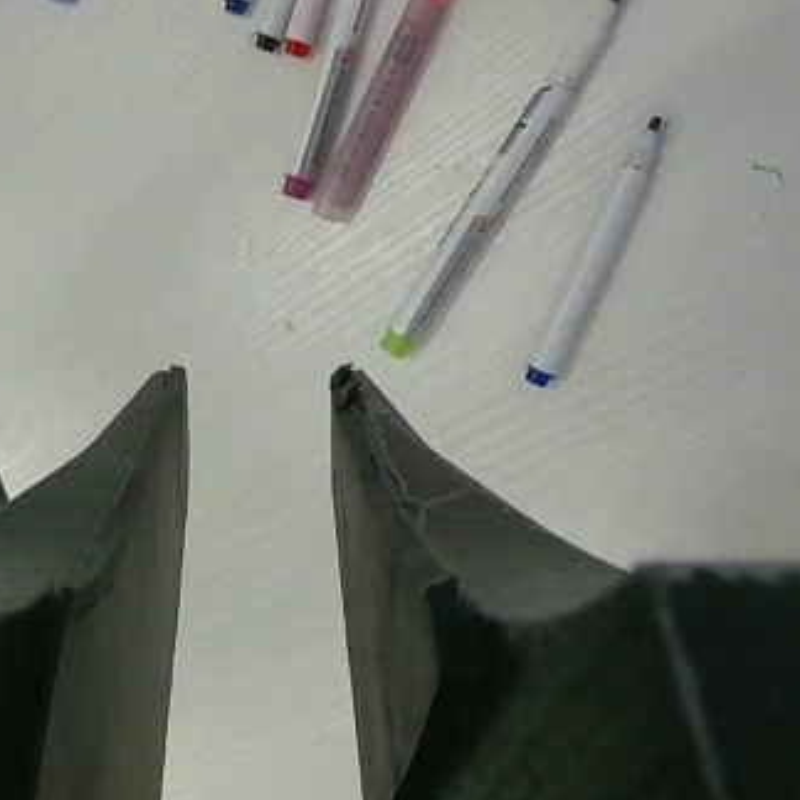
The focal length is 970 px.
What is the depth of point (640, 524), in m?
0.284
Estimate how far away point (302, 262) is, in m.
0.340
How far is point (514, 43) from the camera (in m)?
0.307
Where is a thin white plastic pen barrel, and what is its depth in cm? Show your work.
Location: (613, 223)
Edges: (539, 387), (663, 124)
Span in the image = √((663 - 539)² + (387 - 124)²) = 291 px
Real span ≈ 8.7 cm
Depth = focal length · real span / span in the image = 970 · 8.7 / 291 = 29.0 cm
